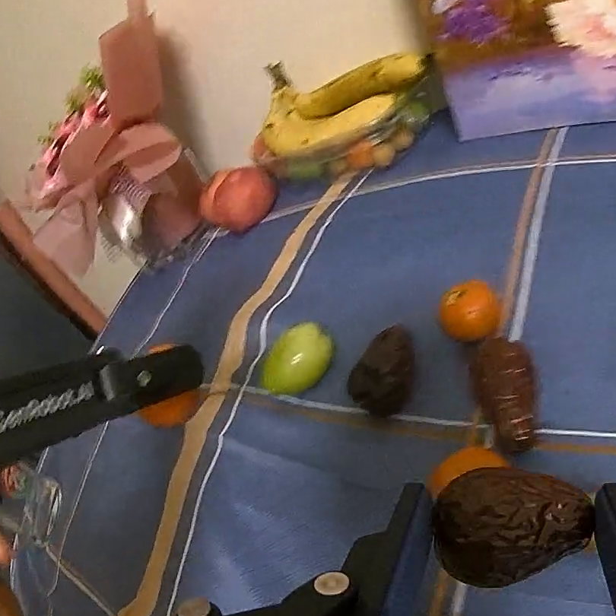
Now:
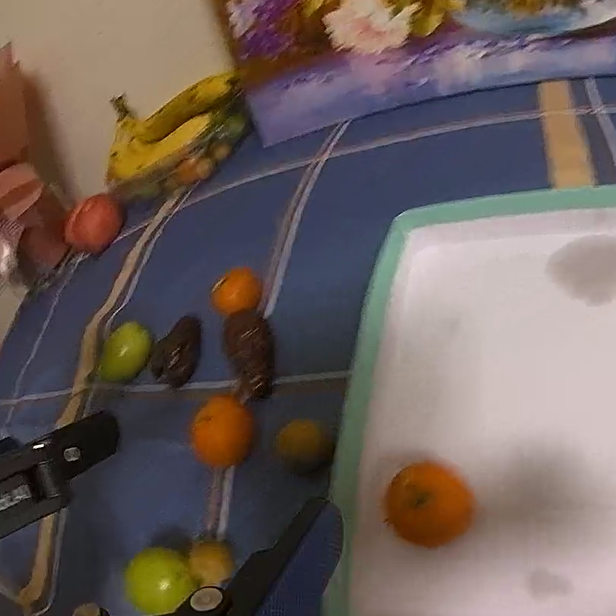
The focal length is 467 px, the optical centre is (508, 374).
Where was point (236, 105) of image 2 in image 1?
[423, 90]
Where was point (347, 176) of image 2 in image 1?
[589, 191]
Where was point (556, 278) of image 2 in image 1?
out of view
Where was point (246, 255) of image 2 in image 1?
[466, 264]
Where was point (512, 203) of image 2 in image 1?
out of view
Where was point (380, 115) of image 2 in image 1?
[604, 126]
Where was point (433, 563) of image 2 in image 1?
out of view
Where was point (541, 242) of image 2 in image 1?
out of view
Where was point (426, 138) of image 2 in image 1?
out of view
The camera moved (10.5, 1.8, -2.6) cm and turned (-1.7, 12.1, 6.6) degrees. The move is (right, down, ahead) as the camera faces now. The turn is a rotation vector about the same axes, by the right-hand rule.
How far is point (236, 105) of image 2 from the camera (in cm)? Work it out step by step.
Same point in image 1: (423, 90)
Lens distortion: too large to triangulate
Estimated depth ≈ 40.6 cm
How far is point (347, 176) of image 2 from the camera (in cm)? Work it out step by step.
Same point in image 1: (589, 191)
Lens distortion: too large to triangulate
Estimated depth ≈ 33.4 cm
